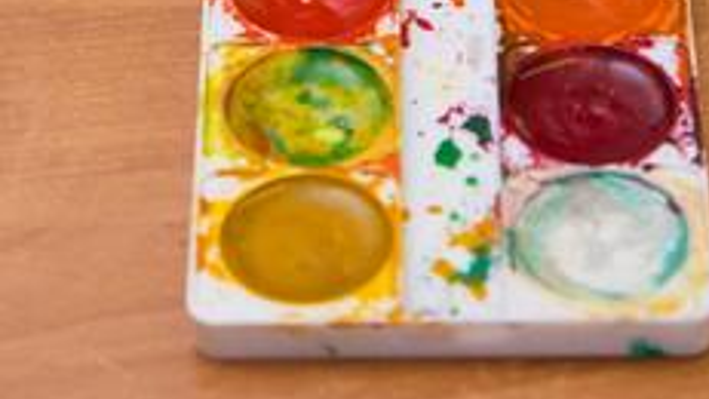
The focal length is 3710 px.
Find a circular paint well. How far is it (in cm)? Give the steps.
Location: (600, 237)
Opposite edges: (514, 234), (689, 237)
Span in the image = sqrt((689 - 514)**2 + (237 - 234)**2) = 175 px
True span ~ 2.5 cm
Distance = focal length * true span / span in the image = 3710 * 2.5 / 175 = 53.0 cm
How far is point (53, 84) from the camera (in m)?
0.562
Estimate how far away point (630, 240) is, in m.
0.535
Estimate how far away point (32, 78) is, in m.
0.563
